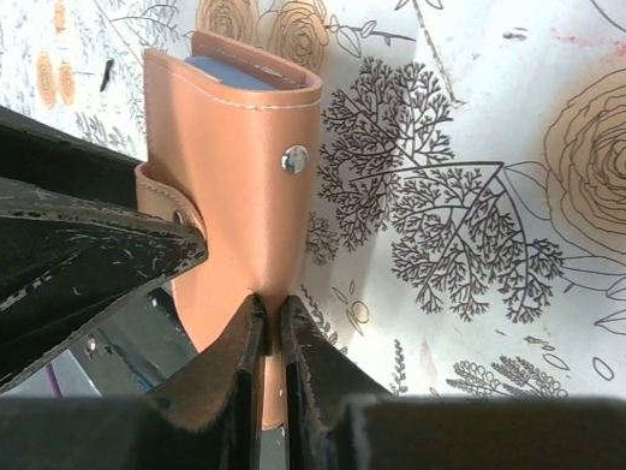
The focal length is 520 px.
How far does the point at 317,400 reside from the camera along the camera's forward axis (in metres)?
0.07

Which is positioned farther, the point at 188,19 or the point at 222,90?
the point at 188,19

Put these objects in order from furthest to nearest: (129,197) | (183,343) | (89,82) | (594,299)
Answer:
(89,82) → (183,343) → (129,197) → (594,299)

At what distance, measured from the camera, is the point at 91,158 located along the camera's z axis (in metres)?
0.17

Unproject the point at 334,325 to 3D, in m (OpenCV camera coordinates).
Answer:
(0.007, 0.031, 0.182)

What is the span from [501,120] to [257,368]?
83 millimetres

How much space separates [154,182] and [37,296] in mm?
52

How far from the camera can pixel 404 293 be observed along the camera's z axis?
0.16 meters

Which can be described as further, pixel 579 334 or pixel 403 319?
pixel 403 319

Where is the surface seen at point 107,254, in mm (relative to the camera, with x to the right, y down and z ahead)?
(-59, 6, 144)

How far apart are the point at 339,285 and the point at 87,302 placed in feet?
0.27

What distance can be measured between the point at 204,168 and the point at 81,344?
0.29 meters

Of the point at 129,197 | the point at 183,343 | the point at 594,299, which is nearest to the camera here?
the point at 594,299

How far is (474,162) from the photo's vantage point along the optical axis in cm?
13.4

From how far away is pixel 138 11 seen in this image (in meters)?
0.24

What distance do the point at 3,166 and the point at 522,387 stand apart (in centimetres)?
16.6

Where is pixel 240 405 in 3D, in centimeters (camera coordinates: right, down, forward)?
(-1.0, 2.4, 7.2)

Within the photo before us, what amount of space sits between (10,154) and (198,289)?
0.07m

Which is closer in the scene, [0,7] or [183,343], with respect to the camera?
[183,343]

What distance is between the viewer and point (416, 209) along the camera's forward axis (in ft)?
0.49

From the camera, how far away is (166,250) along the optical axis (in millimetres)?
153

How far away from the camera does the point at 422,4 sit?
0.446 feet

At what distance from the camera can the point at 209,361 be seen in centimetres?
9.3
